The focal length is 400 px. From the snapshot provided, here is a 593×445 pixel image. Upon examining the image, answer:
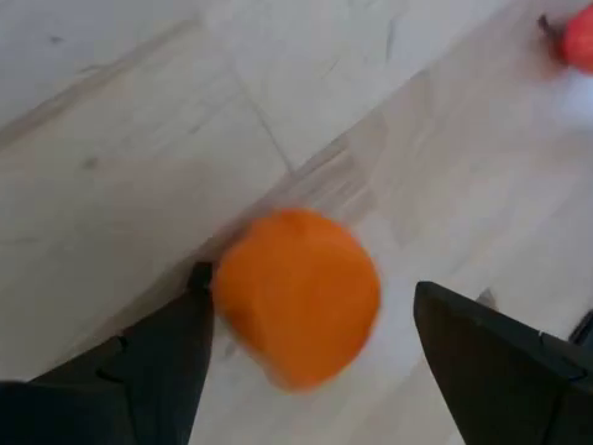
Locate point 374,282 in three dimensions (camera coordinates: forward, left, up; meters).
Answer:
(0.105, -0.020, -0.016)

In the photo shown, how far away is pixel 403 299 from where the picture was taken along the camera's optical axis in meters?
0.145

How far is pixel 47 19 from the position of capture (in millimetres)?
79

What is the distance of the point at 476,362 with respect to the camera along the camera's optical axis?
0.263 feet

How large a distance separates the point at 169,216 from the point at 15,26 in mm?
50

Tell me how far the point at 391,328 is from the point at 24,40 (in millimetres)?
134

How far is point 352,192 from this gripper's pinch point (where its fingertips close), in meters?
0.036

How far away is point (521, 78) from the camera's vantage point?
0.518ft

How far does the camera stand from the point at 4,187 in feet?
0.262

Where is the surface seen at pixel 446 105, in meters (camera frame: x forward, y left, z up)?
(0.140, -0.051, 0.040)

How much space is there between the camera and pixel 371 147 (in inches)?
5.00

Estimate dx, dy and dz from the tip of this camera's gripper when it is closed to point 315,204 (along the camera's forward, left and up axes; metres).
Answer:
(0.010, -0.001, 0.026)

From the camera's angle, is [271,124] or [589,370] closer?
[589,370]

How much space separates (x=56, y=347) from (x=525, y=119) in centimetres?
17.9

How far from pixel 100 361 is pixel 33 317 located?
0.037 meters

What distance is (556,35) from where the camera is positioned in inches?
6.46

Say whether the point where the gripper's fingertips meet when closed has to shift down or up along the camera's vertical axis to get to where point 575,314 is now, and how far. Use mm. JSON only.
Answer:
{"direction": "down", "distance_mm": 27}

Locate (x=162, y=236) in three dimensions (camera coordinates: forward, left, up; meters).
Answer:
(0.098, 0.034, -0.004)

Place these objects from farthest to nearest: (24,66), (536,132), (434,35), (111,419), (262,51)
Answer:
(536,132) → (434,35) → (262,51) → (24,66) → (111,419)

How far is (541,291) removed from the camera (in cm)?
19.1

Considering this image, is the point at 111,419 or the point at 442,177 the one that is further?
the point at 442,177

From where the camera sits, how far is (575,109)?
0.588 feet

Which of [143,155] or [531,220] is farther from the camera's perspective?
[531,220]

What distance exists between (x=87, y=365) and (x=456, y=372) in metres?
0.073

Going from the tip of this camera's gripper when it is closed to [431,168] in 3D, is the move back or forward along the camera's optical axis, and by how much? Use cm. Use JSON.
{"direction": "forward", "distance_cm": 3.2}

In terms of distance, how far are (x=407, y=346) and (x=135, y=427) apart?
0.113m

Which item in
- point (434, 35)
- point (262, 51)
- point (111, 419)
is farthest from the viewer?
point (434, 35)
